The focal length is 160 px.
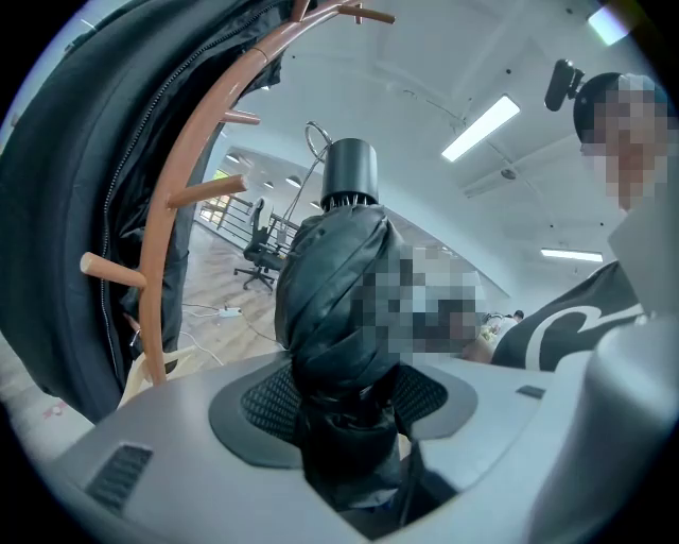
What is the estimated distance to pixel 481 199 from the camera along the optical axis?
2.598 m

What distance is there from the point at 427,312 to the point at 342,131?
144.15 inches

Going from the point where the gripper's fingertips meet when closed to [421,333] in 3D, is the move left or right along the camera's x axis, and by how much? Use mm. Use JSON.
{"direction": "right", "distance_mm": 38}

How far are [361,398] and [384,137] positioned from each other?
356.0 centimetres

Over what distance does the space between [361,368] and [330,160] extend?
0.142 metres

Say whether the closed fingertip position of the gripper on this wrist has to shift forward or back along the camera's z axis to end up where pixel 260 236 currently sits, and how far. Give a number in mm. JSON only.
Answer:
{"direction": "forward", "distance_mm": 1941}

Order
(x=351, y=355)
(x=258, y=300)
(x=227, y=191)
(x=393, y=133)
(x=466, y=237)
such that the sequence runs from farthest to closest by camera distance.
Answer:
(x=466, y=237) > (x=393, y=133) > (x=258, y=300) > (x=227, y=191) > (x=351, y=355)

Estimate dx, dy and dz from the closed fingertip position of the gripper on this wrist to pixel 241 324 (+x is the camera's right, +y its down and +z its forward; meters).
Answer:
(-0.975, 0.462, 1.234)

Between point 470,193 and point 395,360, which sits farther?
point 470,193

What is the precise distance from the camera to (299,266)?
87 millimetres

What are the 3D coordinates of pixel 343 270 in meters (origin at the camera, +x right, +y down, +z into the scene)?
(0.000, 0.000, 0.085)

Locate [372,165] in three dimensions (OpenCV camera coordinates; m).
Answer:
(0.024, -0.082, 0.110)

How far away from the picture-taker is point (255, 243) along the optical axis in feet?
6.433

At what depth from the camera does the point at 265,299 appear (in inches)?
78.39

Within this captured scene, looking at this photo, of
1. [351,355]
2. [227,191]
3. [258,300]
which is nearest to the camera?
[351,355]

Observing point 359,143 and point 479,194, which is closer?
point 359,143

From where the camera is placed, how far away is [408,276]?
84 mm

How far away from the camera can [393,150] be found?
8.287 ft

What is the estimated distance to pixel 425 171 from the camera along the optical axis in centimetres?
260.8

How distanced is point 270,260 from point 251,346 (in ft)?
4.137

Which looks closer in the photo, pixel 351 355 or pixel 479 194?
pixel 351 355

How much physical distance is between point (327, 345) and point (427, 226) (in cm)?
359.4

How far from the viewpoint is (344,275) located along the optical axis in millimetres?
85

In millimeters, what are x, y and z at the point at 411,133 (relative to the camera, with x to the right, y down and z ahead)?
(1255, -2517, 2260)

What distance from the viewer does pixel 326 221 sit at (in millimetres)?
94

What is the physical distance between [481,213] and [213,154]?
6.251 metres

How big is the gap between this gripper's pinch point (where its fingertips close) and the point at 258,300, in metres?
2.097
